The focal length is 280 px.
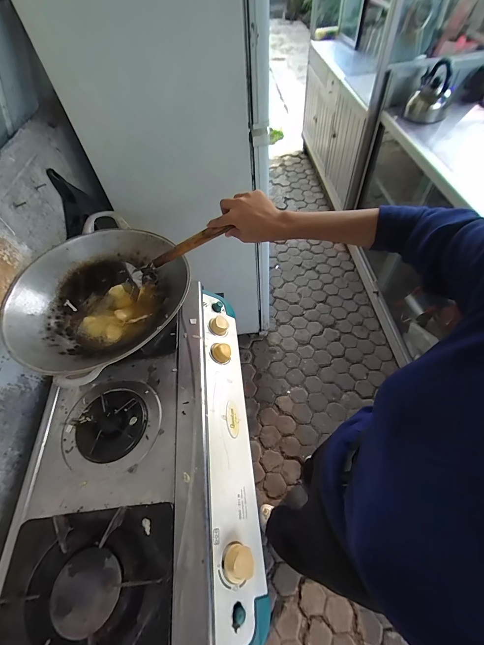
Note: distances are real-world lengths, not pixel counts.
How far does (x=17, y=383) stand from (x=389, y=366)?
1589 millimetres

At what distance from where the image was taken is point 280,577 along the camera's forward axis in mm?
1059

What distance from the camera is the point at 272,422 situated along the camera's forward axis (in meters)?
1.390

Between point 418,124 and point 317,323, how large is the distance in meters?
1.089

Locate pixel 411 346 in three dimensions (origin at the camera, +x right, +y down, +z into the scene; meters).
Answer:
(0.875, 0.123, 1.438)

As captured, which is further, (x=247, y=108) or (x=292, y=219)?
(x=247, y=108)

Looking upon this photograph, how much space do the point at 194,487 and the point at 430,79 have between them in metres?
1.831

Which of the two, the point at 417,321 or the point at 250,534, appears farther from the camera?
the point at 417,321

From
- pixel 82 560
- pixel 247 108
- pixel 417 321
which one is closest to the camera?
pixel 82 560

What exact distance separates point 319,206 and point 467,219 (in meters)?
2.272

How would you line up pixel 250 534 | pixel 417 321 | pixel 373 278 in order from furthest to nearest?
1. pixel 373 278
2. pixel 417 321
3. pixel 250 534

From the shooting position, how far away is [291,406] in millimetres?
1426

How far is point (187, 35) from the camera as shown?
0.702m

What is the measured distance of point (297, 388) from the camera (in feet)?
4.855

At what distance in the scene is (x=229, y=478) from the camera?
1.787 ft

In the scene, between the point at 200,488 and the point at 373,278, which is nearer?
the point at 200,488

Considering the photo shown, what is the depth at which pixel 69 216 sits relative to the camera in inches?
31.58

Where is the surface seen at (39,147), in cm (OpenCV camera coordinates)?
(-53.1, -46.0, 73.3)

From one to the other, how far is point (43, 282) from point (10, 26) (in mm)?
691

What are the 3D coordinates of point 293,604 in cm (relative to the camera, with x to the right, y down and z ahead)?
(18.8, 103.2, 102.1)

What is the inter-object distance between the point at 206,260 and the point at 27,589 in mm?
1105

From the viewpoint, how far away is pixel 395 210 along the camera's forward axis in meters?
0.413

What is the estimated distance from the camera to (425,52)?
1382mm
